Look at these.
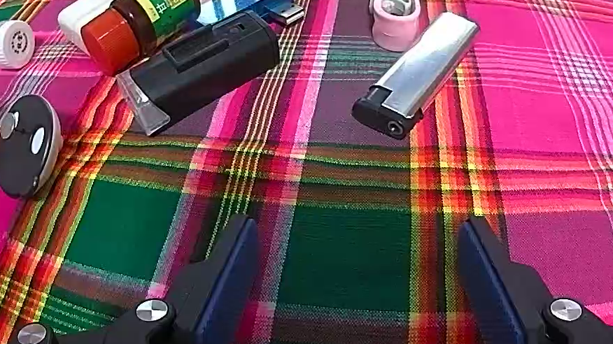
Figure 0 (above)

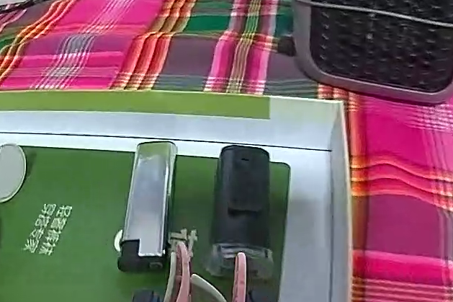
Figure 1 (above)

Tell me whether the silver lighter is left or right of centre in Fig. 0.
Right.
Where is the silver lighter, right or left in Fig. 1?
Left.
